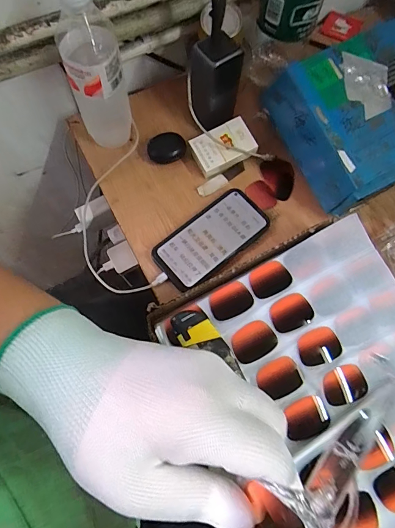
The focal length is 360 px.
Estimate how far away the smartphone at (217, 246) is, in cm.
50.1
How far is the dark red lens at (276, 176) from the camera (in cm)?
54.8
